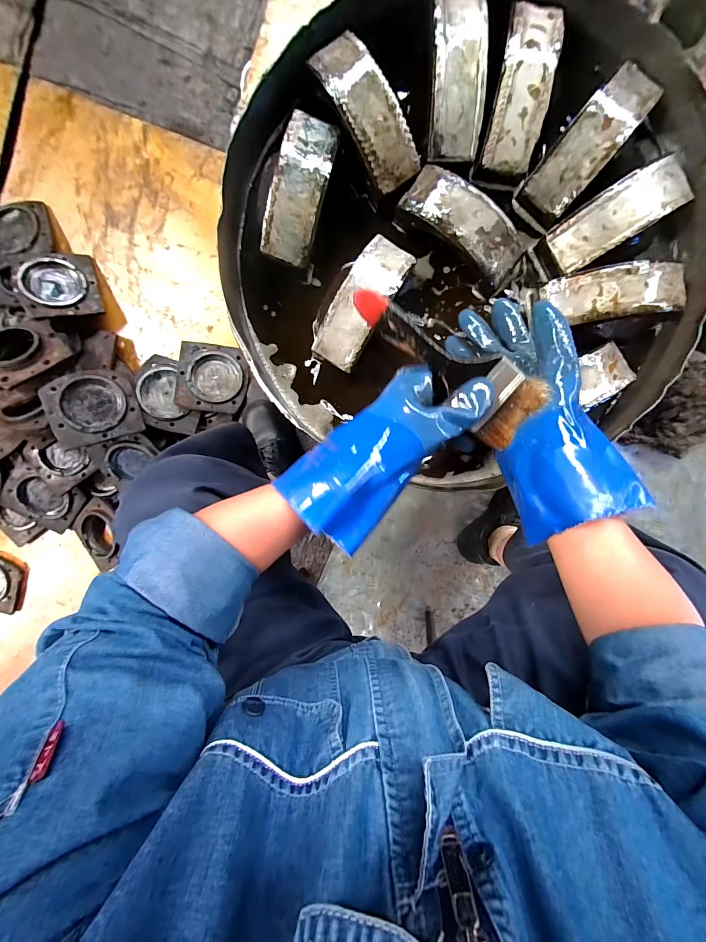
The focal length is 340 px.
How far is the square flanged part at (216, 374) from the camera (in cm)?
81.1
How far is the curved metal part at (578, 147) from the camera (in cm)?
39.7
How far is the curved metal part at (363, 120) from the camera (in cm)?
38.9
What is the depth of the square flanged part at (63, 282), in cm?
81.7
